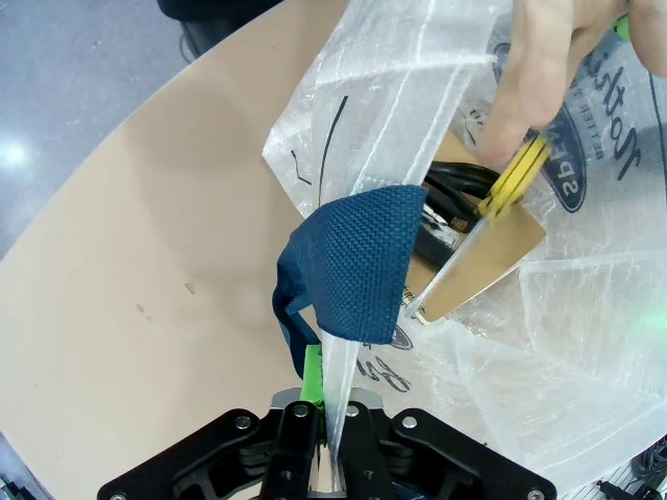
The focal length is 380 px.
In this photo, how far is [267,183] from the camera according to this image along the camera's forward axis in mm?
351

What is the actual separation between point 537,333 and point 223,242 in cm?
29.4

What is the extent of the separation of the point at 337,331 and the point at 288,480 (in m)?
0.042

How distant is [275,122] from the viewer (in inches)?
13.79

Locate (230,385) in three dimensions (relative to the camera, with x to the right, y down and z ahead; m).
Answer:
(-0.101, 0.129, 0.349)

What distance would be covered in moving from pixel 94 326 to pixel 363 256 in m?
0.368

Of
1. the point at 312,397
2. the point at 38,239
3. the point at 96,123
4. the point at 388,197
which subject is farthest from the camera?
the point at 96,123

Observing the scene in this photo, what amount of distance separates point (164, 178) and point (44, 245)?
0.168 m

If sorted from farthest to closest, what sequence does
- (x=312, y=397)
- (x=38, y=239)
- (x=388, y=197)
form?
1. (x=38, y=239)
2. (x=312, y=397)
3. (x=388, y=197)

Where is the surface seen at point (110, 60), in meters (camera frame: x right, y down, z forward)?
(-0.870, -0.763, 1.162)

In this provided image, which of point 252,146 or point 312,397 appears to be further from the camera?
point 252,146

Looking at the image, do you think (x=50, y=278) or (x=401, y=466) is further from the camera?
(x=50, y=278)

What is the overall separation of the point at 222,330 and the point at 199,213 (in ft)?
0.379

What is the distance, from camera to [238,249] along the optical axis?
350 millimetres

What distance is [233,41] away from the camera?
0.345 metres

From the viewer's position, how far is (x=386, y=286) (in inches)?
3.59

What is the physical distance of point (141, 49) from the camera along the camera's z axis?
1.172m

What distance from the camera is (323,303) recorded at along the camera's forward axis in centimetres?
10.2

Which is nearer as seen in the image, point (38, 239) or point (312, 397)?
point (312, 397)

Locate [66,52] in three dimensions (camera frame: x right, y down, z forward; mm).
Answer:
(-1128, -859, 1142)

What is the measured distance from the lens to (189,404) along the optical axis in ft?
1.136

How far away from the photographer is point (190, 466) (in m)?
0.075

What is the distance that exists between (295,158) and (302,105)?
5.1 centimetres
